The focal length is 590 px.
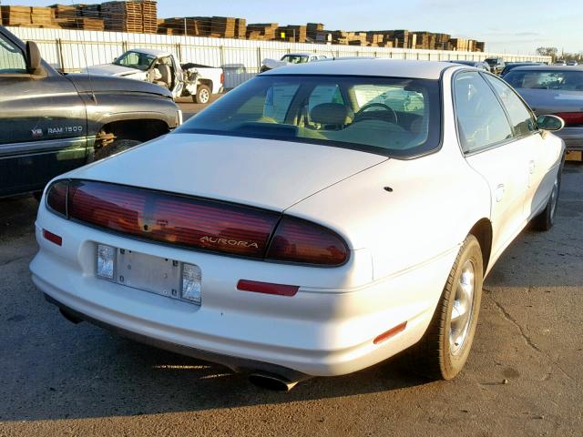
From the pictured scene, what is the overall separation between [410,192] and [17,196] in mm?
3698

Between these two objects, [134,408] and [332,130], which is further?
[332,130]

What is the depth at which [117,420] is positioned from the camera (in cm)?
259

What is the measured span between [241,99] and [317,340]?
1984mm

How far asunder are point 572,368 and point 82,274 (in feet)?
8.27

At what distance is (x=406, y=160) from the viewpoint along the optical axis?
2811mm

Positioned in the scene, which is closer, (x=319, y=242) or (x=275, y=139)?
(x=319, y=242)

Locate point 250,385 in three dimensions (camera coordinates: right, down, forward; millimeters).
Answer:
(-204, 825, 2904)

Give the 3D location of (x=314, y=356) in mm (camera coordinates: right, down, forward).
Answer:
(86, 511, 2182)

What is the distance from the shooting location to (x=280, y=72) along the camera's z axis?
154 inches

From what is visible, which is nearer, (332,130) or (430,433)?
(430,433)

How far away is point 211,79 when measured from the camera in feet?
68.2

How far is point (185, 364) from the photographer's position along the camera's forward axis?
306 cm

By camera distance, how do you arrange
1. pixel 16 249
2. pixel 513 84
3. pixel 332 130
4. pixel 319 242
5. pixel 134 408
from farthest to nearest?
pixel 513 84 → pixel 16 249 → pixel 332 130 → pixel 134 408 → pixel 319 242

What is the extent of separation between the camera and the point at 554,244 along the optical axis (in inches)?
207

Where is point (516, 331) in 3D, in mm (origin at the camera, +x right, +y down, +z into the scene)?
(1353, 681, 3533)

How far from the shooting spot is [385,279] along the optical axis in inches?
89.0

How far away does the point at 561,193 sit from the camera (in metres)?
7.33

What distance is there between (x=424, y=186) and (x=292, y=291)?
2.91 ft

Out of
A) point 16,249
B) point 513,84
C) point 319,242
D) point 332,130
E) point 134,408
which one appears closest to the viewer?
point 319,242

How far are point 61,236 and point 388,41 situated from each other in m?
47.1

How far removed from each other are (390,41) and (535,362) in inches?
1838

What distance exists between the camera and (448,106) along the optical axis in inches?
128
